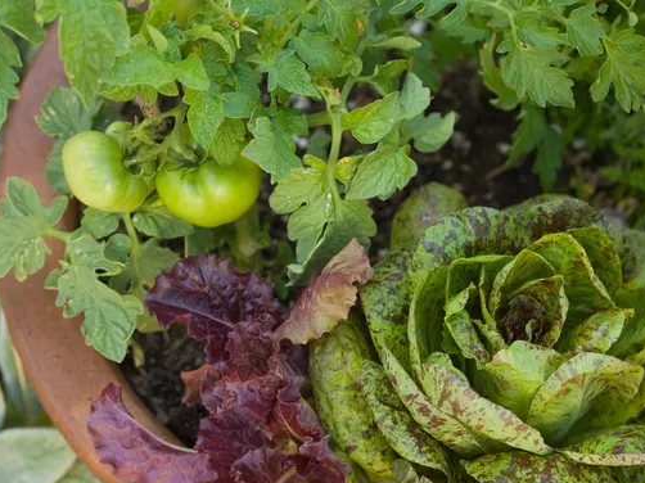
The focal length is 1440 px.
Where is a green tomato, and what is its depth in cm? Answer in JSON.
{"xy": [210, 190], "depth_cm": 83.5}
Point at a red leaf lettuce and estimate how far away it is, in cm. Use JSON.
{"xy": [261, 469], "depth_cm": 82.3}
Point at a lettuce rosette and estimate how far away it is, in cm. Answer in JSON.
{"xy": [526, 391], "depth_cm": 80.2}
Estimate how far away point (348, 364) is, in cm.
85.7
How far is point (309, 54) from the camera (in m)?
0.79
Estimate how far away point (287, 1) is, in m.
0.78
